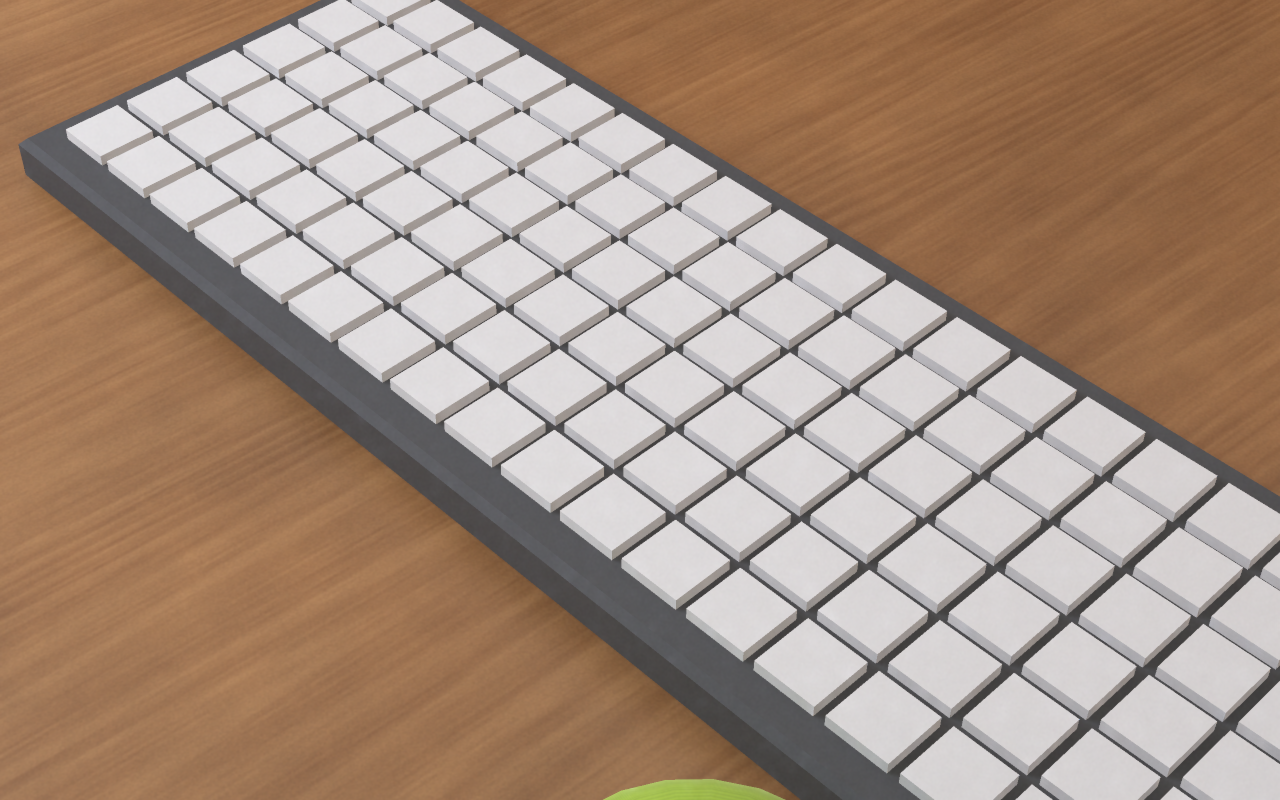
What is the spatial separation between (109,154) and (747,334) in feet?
0.579

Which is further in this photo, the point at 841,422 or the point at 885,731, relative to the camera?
the point at 841,422

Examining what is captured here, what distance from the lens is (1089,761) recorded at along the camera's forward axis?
38.7 cm

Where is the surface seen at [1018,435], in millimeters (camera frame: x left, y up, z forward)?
(-84, -8, 452)

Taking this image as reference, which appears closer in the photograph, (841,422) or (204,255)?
(841,422)

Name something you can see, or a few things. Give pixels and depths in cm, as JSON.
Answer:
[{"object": "keyboard", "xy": [705, 415], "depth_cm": 45.5}]

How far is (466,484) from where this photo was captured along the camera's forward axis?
1.452 ft

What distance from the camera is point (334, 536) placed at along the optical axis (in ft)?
1.476

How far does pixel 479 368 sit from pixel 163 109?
132 millimetres

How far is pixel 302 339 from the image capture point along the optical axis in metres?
0.476

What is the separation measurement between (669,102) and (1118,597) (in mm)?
218

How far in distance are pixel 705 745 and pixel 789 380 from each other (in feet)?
0.310

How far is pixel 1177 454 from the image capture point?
1.470 feet

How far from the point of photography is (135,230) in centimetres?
50.6

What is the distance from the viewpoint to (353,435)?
0.468 metres

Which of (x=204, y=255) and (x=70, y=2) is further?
(x=70, y=2)

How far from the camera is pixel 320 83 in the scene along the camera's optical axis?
0.547 metres

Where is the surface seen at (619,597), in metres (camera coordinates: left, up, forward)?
(0.004, -0.041, 0.419)
